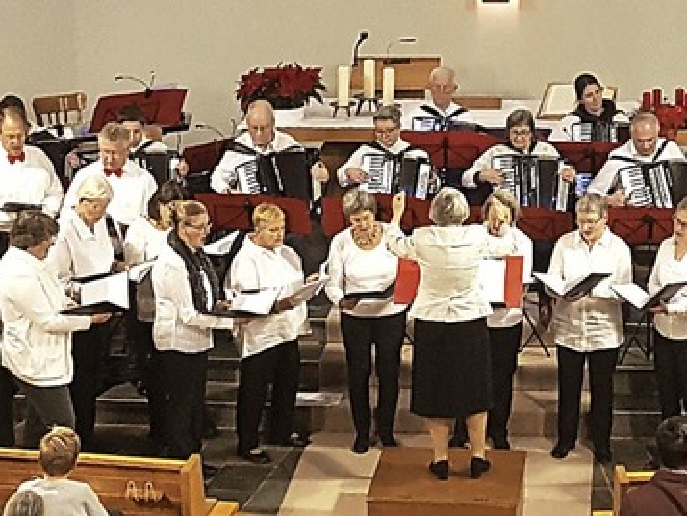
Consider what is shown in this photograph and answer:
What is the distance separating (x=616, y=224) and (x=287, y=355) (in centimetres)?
181

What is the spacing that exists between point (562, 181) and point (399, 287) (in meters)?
2.00

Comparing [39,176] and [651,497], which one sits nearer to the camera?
[651,497]

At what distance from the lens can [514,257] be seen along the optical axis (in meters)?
7.20

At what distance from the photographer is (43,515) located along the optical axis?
5042mm

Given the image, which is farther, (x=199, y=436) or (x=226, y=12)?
(x=226, y=12)

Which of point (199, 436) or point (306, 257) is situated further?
point (306, 257)

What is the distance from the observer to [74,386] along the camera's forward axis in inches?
306

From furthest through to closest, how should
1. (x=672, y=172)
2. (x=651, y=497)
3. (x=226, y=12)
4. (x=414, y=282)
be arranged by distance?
(x=226, y=12), (x=672, y=172), (x=414, y=282), (x=651, y=497)

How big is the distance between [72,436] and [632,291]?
3.05m

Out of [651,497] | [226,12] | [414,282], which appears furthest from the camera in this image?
[226,12]

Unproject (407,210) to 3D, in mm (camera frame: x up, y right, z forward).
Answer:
(248, 334, 8089)

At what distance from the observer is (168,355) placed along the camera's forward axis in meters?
7.43

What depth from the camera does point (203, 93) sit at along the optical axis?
14.3 metres

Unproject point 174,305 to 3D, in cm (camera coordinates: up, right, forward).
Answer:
(-22, -79, 728)

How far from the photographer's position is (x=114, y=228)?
8.27 meters

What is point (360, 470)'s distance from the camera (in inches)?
307

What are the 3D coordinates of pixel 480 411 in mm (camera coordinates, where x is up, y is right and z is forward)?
(-669, 596, 6703)

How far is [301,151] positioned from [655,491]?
4.55 m

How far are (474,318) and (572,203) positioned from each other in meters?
2.47

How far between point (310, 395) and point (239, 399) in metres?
0.73

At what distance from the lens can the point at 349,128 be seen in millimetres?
10612

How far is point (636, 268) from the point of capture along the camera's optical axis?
30.8ft
